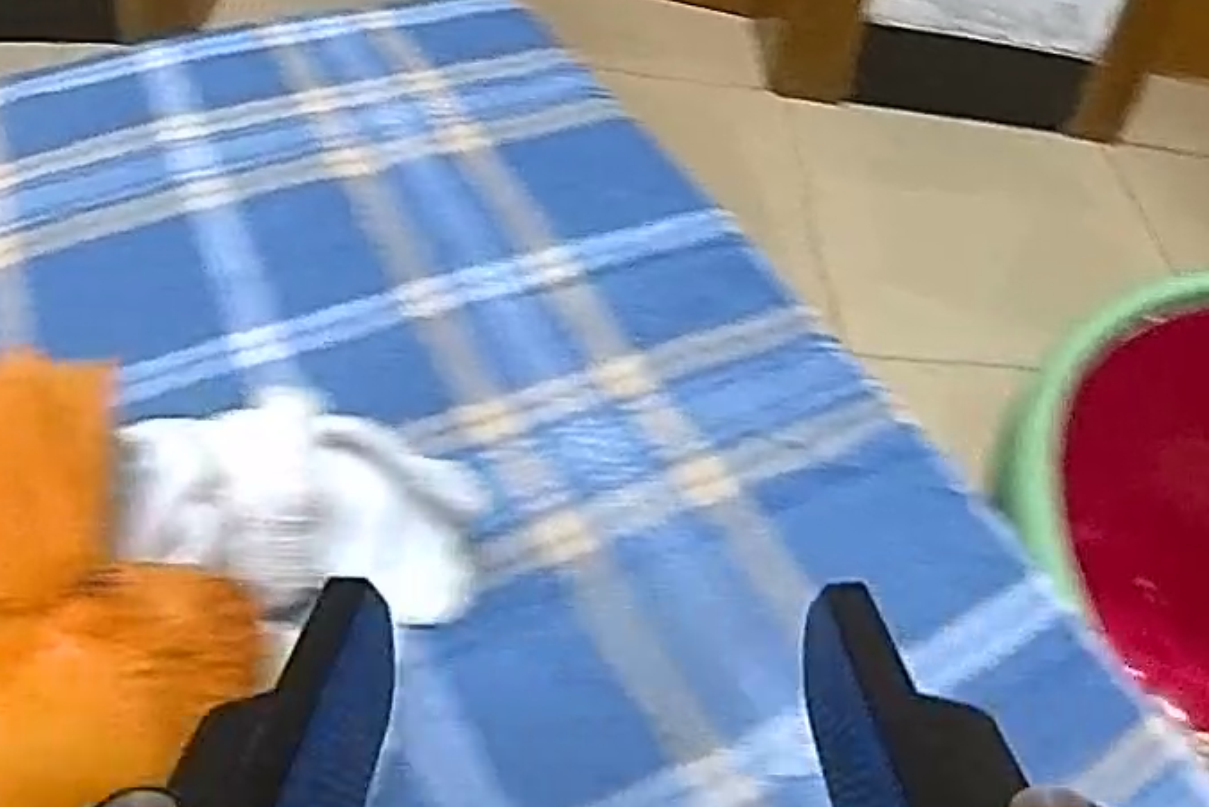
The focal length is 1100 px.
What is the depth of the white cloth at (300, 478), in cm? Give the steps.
Real size ~ 4.4 cm
Edges: (291, 616), (306, 391)
Apparent size = sqrt((306 - 291)**2 + (616 - 391)**2) = 225 px
Distance from the camera = focal length * real size / apparent size = 1100 * 4.4 / 225 = 21.5 cm
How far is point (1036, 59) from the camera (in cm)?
139.8
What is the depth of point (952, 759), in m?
0.09
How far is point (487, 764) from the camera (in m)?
0.20
